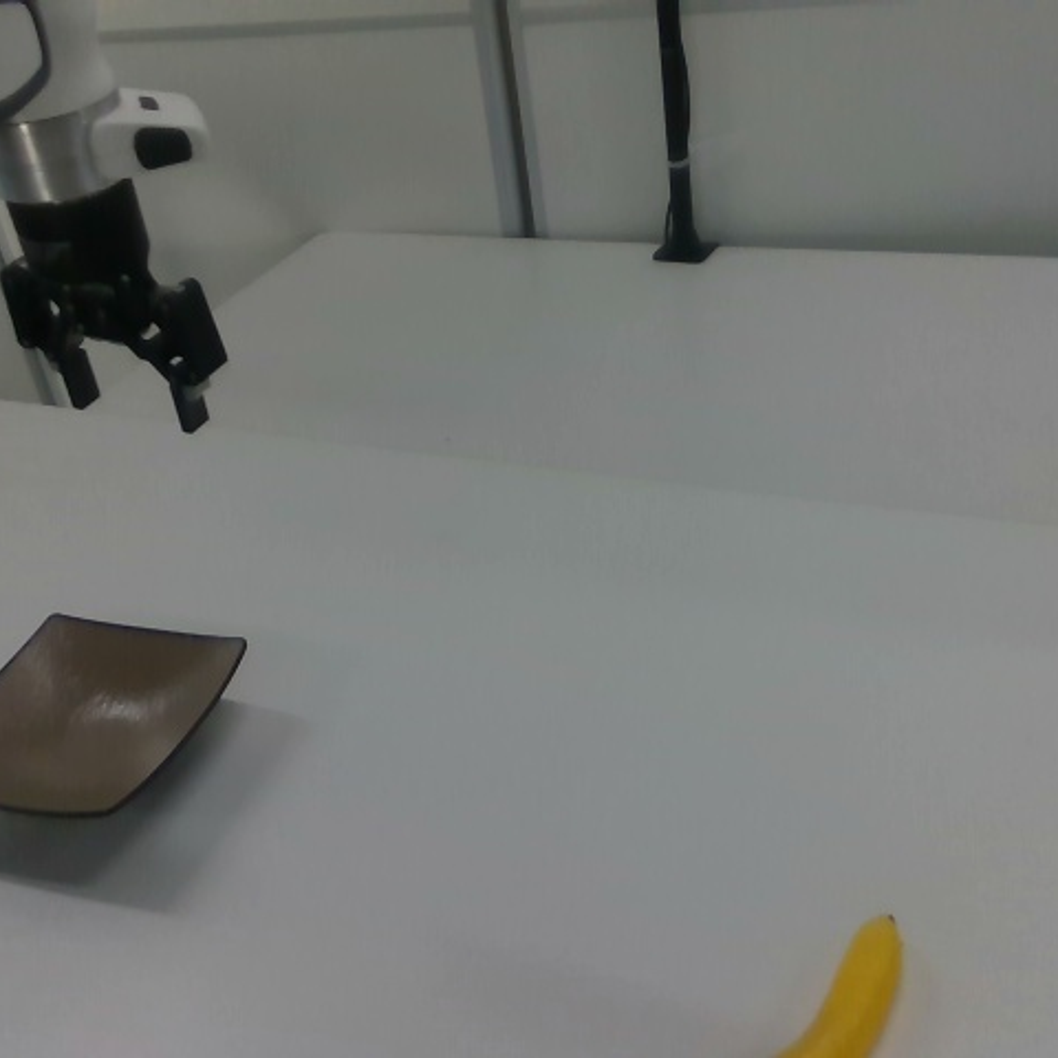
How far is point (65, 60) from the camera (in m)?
0.733
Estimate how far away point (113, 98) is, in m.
0.769
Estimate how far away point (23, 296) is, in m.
0.866
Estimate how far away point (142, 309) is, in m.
0.827
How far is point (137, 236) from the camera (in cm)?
81.6
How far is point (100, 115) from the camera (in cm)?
75.8
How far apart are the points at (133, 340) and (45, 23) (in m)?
0.196
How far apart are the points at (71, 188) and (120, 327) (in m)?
0.099
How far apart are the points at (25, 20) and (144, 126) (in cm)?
9.8
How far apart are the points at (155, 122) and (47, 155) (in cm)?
6.4
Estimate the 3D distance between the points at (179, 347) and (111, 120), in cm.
14.0
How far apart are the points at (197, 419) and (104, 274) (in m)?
0.113
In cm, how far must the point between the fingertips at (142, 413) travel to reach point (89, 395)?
4.4
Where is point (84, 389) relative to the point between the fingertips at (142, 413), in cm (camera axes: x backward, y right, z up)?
-0.9, -4.1, 1.7
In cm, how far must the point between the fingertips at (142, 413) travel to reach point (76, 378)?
5.0
